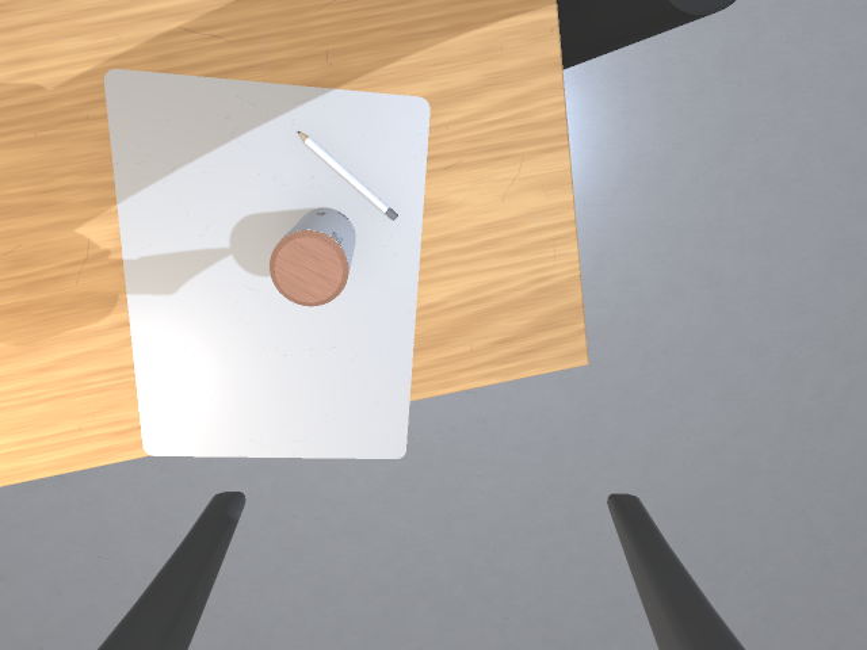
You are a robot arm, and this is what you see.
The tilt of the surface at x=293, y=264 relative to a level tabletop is 0°.
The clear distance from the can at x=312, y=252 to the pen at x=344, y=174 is 2.5 cm.
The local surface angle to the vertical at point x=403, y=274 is 90°.
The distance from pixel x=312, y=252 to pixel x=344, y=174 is 13.5 cm.
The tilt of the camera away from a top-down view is 20°.
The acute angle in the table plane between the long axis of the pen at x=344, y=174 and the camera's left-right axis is 42°.
